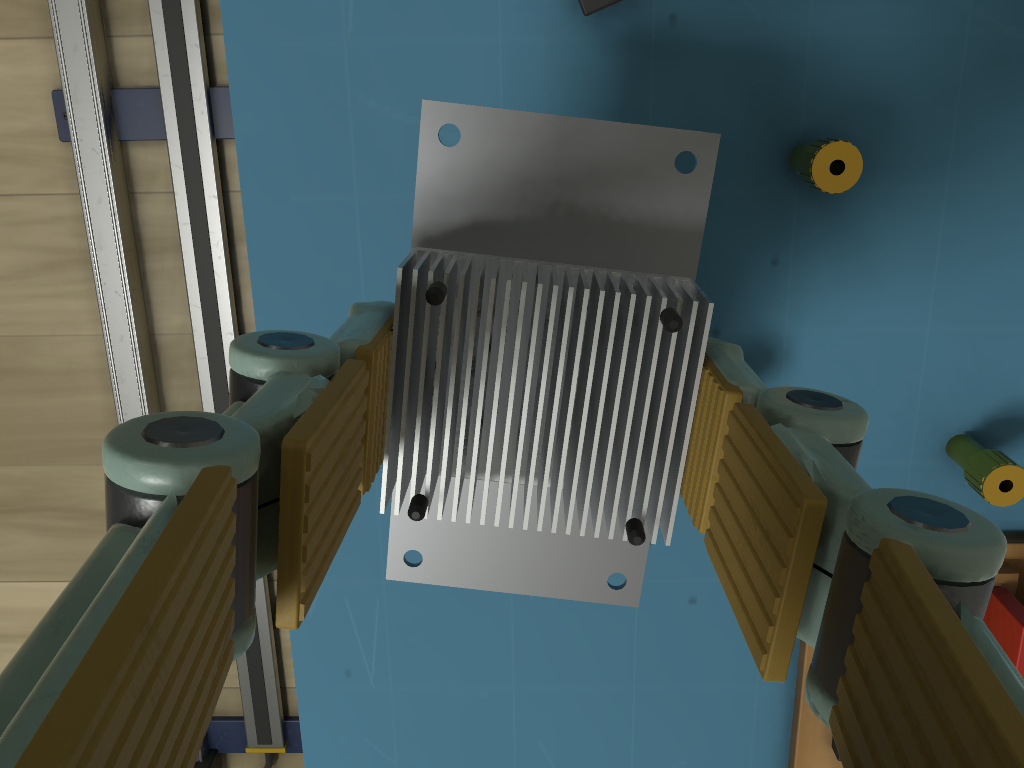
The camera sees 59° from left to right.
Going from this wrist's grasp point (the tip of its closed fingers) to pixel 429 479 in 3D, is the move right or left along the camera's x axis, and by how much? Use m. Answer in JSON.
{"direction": "left", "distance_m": 0.025}

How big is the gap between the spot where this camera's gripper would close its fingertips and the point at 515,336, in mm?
23

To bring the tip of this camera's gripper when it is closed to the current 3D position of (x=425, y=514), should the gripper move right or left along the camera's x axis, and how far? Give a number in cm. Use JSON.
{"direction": "left", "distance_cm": 2.6}

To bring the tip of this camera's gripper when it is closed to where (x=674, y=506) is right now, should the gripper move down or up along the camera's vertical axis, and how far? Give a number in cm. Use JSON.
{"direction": "down", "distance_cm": 2.1}

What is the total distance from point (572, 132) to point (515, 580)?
4.68 inches

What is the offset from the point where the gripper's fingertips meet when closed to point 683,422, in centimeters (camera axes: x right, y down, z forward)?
(3.3, 0.2, 0.5)

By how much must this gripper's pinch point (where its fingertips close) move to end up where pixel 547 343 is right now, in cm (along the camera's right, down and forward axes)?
(0.2, -1.6, -0.5)

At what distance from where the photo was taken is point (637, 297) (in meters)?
0.206

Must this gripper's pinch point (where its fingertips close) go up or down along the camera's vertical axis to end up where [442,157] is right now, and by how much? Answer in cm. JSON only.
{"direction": "up", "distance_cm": 6.1}

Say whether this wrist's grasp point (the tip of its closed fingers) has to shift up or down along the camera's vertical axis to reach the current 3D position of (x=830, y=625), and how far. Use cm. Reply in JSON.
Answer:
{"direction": "down", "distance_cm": 2.8}

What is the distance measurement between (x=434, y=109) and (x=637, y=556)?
0.127 m

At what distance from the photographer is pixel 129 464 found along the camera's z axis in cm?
11.7

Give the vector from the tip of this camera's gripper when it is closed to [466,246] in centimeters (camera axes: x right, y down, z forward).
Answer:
(-1.7, -4.1, 1.9)

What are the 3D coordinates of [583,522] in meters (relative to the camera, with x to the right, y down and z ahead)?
(0.017, 0.032, 0.208)

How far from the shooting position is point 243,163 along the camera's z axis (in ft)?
1.000

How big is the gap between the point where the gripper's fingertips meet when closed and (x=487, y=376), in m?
0.023

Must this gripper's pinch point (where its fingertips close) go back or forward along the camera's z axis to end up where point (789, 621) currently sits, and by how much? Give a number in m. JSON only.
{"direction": "back", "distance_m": 0.063}

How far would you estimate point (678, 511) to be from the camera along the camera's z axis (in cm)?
34.2

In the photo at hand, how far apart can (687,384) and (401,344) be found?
0.216ft

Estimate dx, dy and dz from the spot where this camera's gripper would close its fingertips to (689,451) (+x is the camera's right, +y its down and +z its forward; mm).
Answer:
(34, 8, 1)
